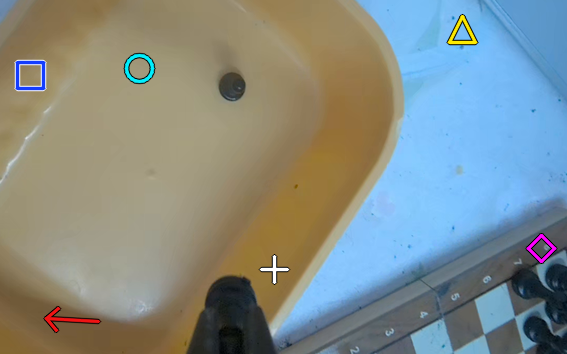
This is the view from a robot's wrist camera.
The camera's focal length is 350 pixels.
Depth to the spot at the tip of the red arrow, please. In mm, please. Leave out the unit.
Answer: 198
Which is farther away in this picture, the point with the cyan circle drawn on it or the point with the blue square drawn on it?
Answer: point with the cyan circle drawn on it
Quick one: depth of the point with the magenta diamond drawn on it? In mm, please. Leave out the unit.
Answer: 278
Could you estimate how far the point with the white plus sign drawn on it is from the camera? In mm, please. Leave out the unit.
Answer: 193
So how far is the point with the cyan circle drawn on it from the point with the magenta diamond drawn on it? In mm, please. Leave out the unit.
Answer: 289
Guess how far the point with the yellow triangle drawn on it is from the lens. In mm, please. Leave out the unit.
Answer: 249
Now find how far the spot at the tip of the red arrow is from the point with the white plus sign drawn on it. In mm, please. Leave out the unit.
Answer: 136
